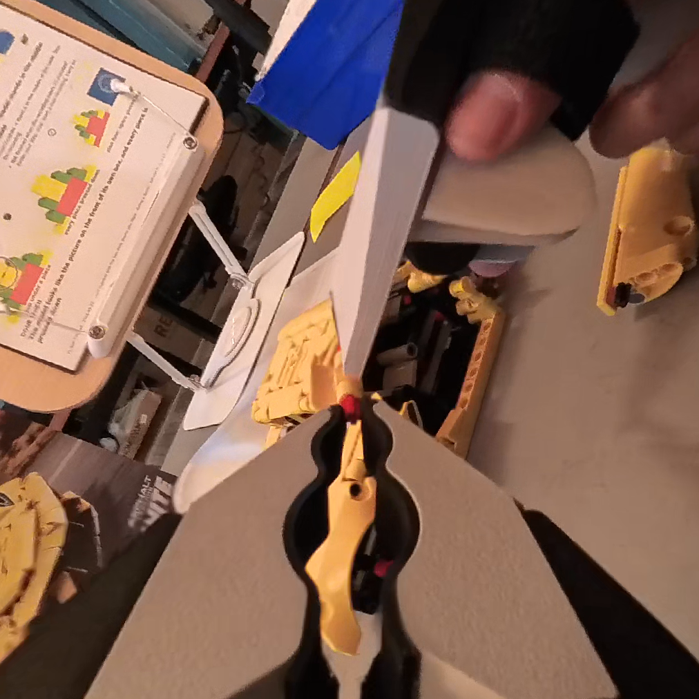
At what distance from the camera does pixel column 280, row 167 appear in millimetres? The depth is 4507 millimeters.
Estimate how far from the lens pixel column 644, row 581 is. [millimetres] 149 millimeters from the camera.
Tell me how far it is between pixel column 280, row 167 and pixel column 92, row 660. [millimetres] Roughly 4659 millimeters.
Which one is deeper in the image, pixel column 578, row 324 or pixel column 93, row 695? My answer is pixel column 578, row 324.
